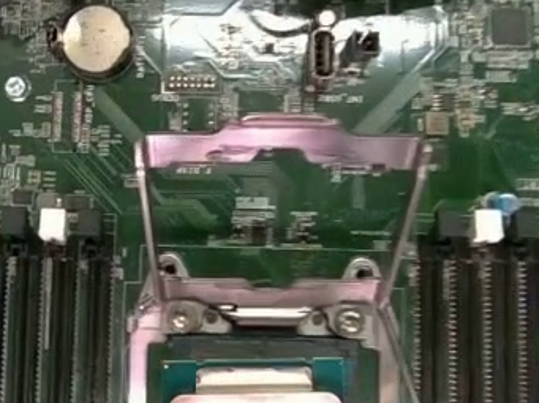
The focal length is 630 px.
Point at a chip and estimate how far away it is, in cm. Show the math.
Position in the image: (508, 21)
Opposite edges: (489, 27), (530, 27)
Size in pixels = 530 − 489 = 41 px
Physical size ≈ 1.2 cm
Distance = focal length × physical size ÷ size in pixels = 630 × 1.2 ÷ 41 = 18.4 cm
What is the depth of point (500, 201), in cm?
18.1
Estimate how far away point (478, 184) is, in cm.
18.2
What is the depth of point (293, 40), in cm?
18.7
